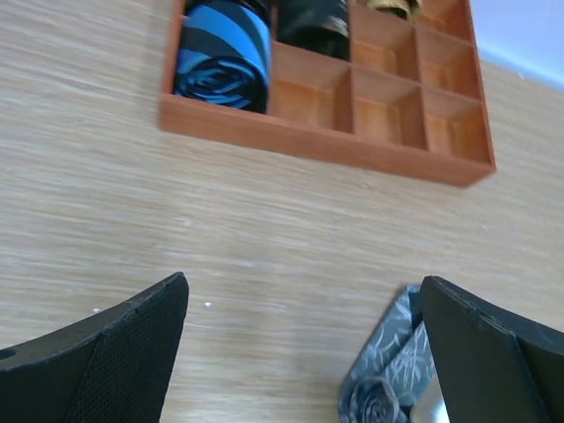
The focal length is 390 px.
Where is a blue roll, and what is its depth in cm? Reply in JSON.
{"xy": [223, 64], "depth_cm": 31.2}
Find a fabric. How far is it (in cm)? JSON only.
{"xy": [311, 25], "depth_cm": 35.2}
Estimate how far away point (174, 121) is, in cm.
33.3
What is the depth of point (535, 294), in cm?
45.5
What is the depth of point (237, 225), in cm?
34.8
